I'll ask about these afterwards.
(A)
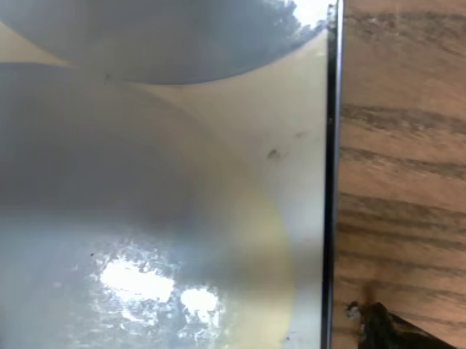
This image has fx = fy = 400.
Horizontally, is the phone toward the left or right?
left
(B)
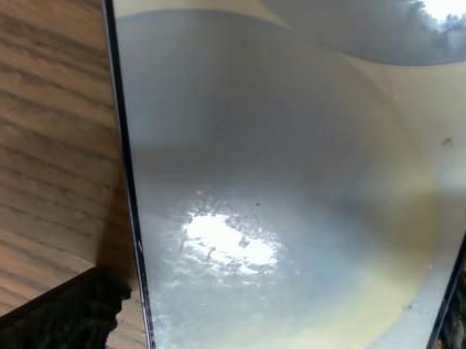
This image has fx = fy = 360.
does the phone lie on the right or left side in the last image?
right
